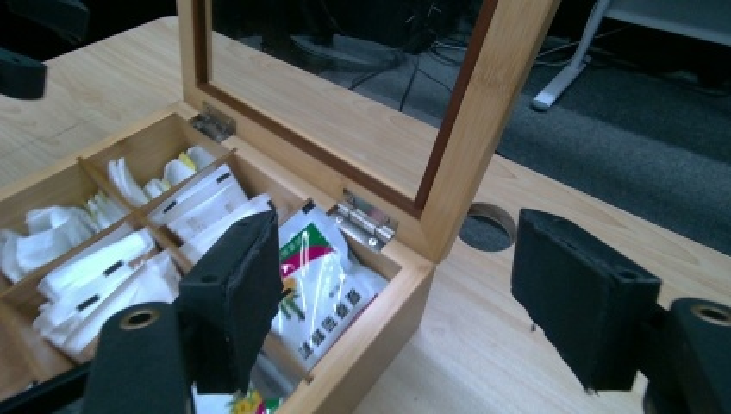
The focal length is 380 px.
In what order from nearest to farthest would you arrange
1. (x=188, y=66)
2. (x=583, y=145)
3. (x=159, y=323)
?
(x=159, y=323) < (x=188, y=66) < (x=583, y=145)

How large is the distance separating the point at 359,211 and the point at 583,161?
1358 mm

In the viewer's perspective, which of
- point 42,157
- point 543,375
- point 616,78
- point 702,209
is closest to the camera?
point 543,375

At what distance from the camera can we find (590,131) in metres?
1.421

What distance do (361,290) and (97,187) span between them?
196 millimetres

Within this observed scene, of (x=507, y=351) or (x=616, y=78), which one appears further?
(x=616, y=78)

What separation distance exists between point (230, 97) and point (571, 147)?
1401mm

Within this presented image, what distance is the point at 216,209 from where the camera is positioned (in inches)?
9.30

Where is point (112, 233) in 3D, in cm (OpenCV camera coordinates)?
(-13.7, 1.5, 20.3)

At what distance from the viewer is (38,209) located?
23.2 centimetres

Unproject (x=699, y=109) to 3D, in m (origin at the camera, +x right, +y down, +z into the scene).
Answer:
(1.355, -0.394, 1.509)

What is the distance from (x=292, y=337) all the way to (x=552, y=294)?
13.9cm

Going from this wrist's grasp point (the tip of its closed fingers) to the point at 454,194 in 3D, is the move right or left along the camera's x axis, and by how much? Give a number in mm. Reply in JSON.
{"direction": "right", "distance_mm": 32}

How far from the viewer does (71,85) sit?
16.90 inches

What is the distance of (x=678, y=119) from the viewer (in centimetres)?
146.6

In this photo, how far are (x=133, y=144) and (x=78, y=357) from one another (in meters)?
0.146

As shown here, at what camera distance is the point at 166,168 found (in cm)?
27.9

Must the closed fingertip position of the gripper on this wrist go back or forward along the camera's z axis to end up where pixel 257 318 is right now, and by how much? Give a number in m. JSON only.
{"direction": "back", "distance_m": 0.033}

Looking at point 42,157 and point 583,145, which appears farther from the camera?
point 583,145

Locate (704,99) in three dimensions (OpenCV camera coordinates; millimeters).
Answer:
(1417, -450, 1555)

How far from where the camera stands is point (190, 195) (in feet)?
0.744

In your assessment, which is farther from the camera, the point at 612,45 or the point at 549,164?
the point at 612,45

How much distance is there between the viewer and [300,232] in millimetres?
207

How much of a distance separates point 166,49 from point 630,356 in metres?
0.568

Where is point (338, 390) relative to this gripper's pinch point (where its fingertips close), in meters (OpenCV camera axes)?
(-0.020, 0.073, 0.050)

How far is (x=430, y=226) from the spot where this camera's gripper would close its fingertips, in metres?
0.077

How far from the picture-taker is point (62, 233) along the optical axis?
0.217 m
